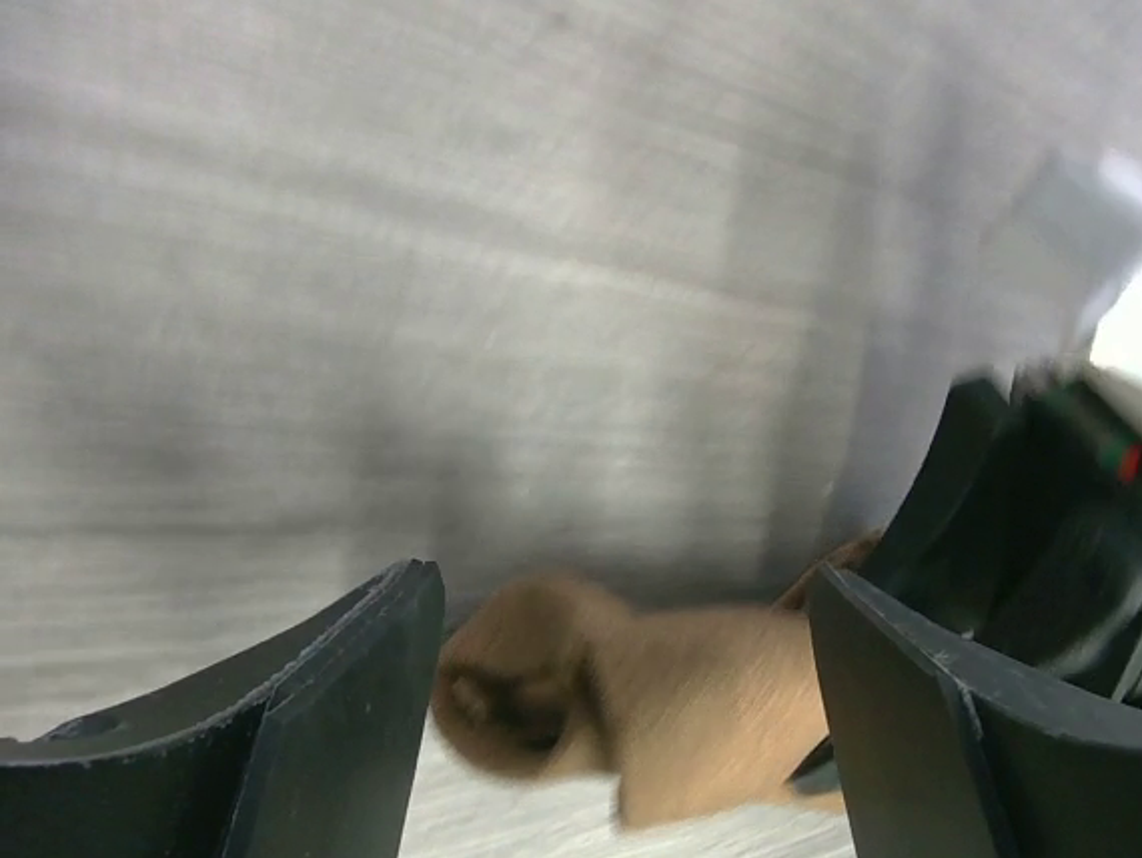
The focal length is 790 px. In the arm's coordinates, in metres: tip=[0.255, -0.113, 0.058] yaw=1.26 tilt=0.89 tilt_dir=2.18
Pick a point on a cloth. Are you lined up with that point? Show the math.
Cloth: pixel (563, 682)
Where the gripper would land if lowered vertically: (507, 529)
Gap right in the image ≈ 0.000 m
Gap up in the image ≈ -0.029 m
Image right, in the arm's axes = (cos(yaw), sin(yaw)) = (cos(1.26), sin(1.26)) = (0.306, 0.952)
Image up, in the arm's axes = (-sin(yaw), cos(yaw)) = (-0.952, 0.306)
Move = gap right * image right + gap up * image up = 0.000 * (0.306, 0.952) + (-0.029) * (-0.952, 0.306) = (0.028, -0.009) m
Target = tip + move = (0.255, -0.113) + (0.028, -0.009) = (0.283, -0.122) m
Distance to move = sqrt(0.028^2 + (-0.009)^2) = 0.029 m
Lined up (within 0.02 m)? 0.029 >= 0.02, so no
